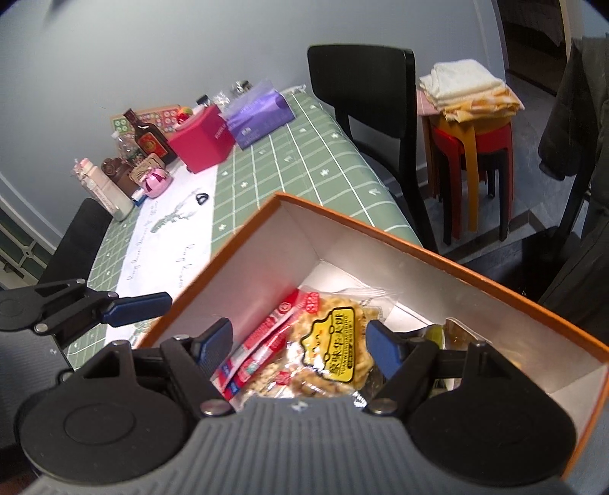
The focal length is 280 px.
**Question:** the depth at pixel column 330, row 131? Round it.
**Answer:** 51 centimeters or so.

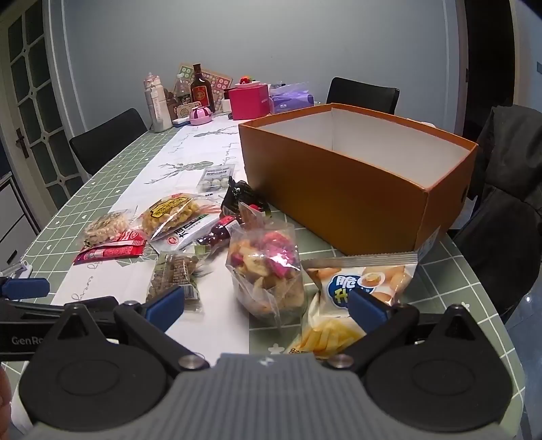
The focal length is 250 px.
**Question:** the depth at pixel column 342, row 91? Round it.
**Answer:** 85 centimeters or so.

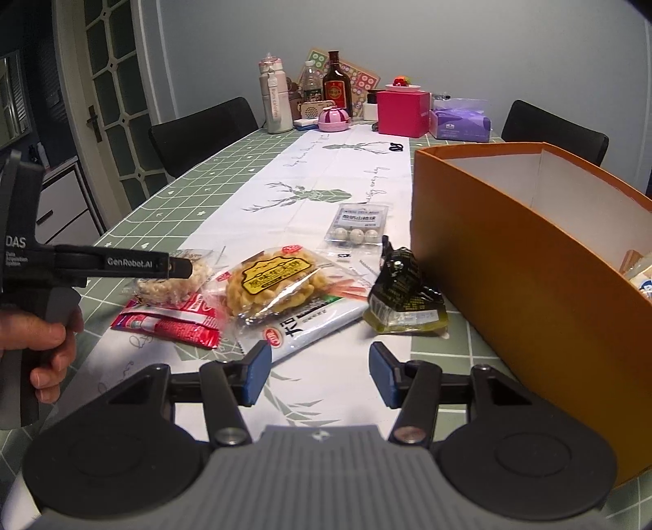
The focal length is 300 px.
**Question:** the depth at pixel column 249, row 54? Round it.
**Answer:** 90 centimeters or so.

